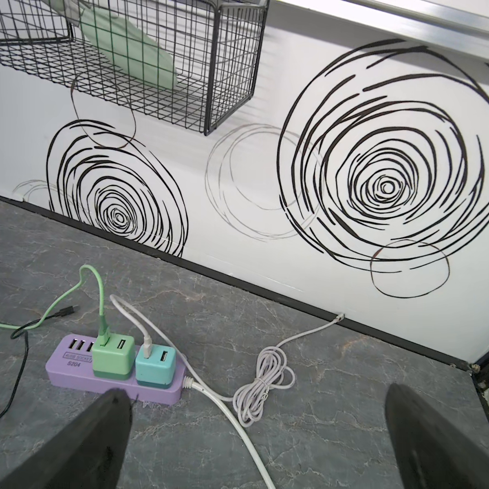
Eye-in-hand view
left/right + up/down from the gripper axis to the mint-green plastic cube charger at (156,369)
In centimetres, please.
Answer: 11.0 centimetres to the left and 16.8 centimetres down
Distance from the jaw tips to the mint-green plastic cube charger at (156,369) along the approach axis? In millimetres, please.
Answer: ~153 millimetres
